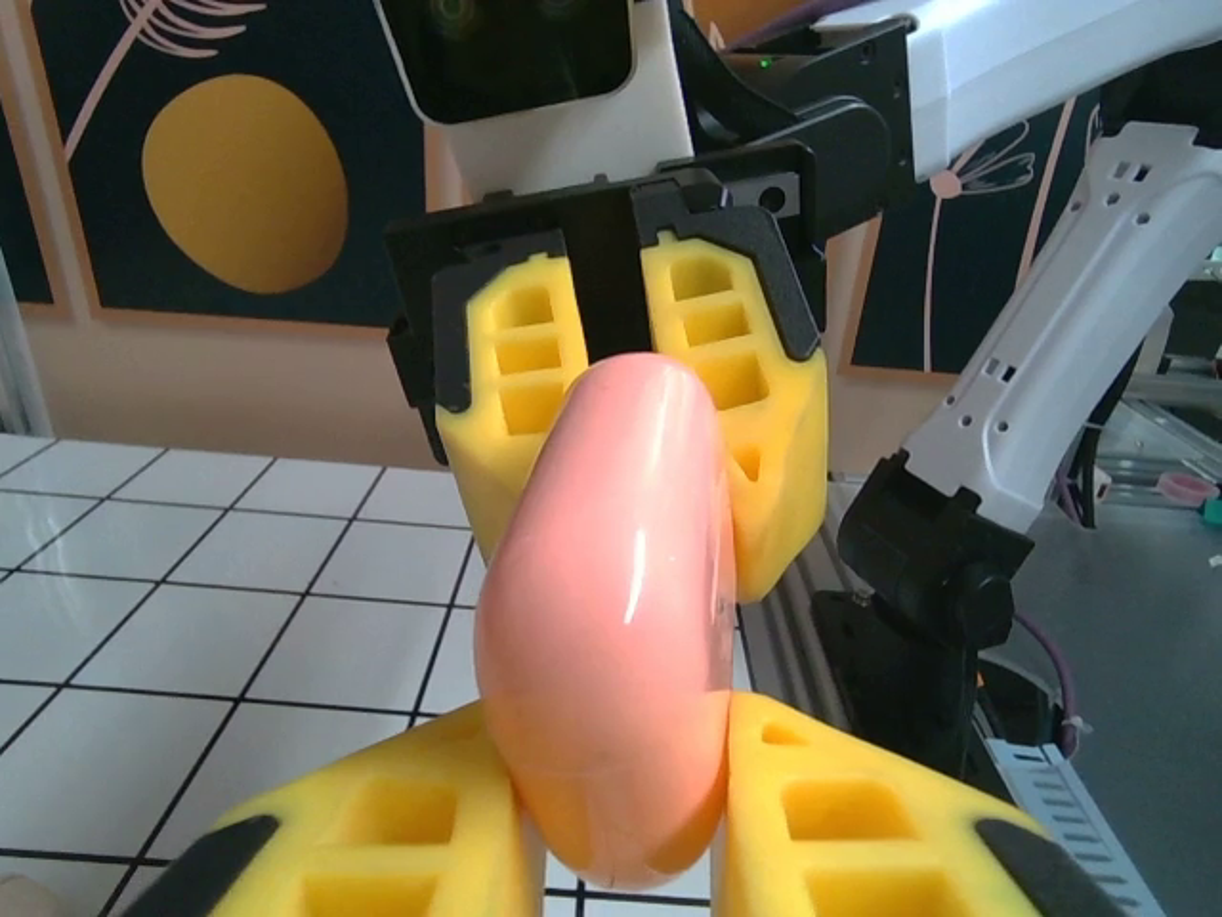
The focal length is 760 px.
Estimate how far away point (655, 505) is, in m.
0.07
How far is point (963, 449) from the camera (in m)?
0.38
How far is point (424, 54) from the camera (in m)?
0.14
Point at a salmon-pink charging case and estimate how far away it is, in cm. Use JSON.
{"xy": [604, 621], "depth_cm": 6.0}
